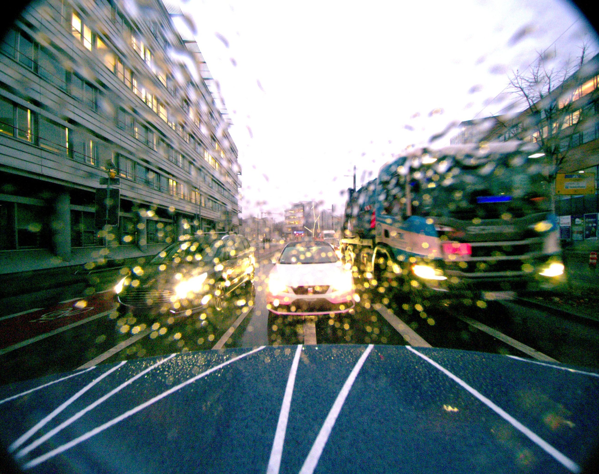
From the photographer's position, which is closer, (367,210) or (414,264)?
(414,264)

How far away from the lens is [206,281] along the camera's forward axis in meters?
4.13

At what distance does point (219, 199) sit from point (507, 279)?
35.6 m

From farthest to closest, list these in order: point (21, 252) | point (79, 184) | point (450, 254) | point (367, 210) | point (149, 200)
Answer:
point (149, 200), point (79, 184), point (21, 252), point (367, 210), point (450, 254)

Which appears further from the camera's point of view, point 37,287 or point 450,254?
point 37,287

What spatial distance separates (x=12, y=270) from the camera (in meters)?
8.91

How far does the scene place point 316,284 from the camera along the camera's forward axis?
151 inches

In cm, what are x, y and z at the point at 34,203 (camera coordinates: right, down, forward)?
(-1290, -172, 1018)

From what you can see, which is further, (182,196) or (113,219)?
(182,196)

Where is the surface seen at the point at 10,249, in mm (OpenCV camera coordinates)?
(-13063, 474, 9468)

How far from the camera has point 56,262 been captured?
1066 centimetres

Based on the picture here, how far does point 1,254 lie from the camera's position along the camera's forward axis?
9019 millimetres

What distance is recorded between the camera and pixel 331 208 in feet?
177

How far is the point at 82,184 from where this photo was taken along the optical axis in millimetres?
11485

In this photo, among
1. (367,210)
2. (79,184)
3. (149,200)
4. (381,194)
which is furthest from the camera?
(149,200)

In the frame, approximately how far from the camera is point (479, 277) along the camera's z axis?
11.2ft

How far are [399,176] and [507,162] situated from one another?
1762mm

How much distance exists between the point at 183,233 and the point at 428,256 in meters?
24.8

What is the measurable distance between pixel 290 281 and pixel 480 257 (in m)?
3.24

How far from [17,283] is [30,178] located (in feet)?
15.0

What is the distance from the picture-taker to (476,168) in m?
3.58

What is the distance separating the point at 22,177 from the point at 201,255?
30.9 feet

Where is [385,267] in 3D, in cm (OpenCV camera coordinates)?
(193, 64, 478)
